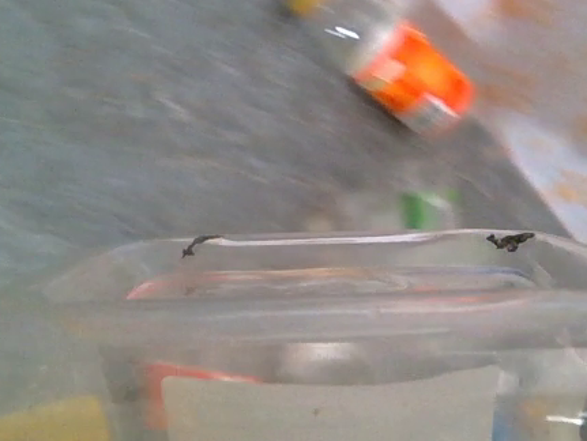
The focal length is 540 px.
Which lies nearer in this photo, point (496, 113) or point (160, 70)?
point (160, 70)

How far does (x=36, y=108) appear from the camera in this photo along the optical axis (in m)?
0.286

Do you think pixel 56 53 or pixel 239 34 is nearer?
pixel 56 53

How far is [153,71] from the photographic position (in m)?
0.325

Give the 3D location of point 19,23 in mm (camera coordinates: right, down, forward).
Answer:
(-140, -102, 287)

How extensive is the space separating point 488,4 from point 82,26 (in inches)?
12.07

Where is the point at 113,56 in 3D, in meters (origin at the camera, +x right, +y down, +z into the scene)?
(-0.101, -0.093, 0.313)

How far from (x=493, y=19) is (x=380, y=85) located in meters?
0.130

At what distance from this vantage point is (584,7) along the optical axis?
385 millimetres

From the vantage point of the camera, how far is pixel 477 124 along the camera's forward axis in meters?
0.505

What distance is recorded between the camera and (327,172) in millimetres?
388

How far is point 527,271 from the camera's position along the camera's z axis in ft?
0.694

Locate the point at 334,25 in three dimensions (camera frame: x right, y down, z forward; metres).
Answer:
(0.030, -0.141, 0.383)

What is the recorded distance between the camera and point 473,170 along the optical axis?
1.603 feet

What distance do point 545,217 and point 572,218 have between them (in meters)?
0.039

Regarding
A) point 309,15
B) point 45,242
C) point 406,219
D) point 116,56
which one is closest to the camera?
point 45,242

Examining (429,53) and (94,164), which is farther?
(429,53)

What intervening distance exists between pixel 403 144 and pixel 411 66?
8.0 centimetres

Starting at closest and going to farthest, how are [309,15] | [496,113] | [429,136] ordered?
[309,15], [429,136], [496,113]

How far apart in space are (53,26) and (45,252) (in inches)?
4.78

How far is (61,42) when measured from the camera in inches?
11.71

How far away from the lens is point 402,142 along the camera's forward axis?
0.438 metres
